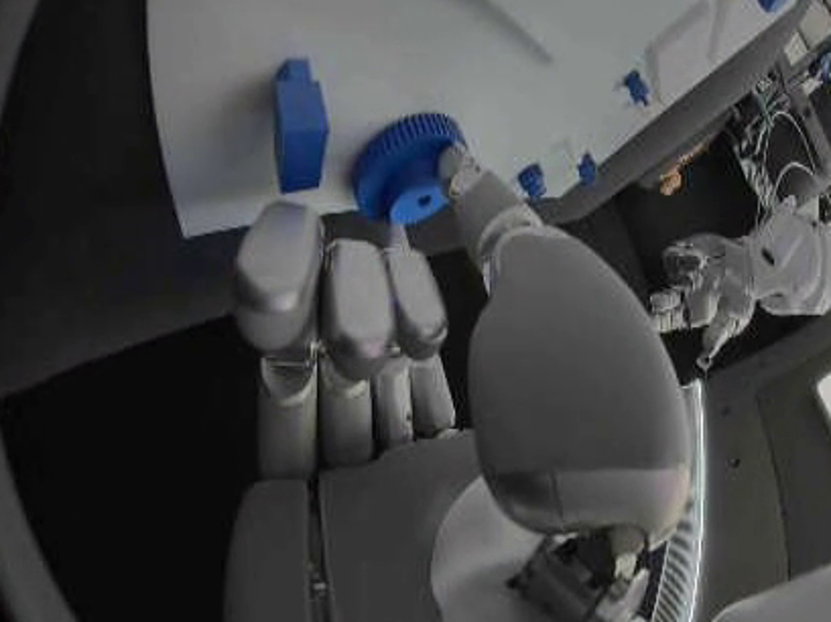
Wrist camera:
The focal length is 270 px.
Q1. If this scene were split into depth-ordered layers for compositing, would the layer for the blue gear sit above the layer for the small blue block at (301, 112)?
1: no 2: yes
A1. 1

Q2. Using a heat-style depth colormap where near is light and far is dark, would the blue gear or the small blue block at (301, 112) be the darker patch? Choose the blue gear or the small blue block at (301, 112).
1: the blue gear 2: the small blue block
A2. 1

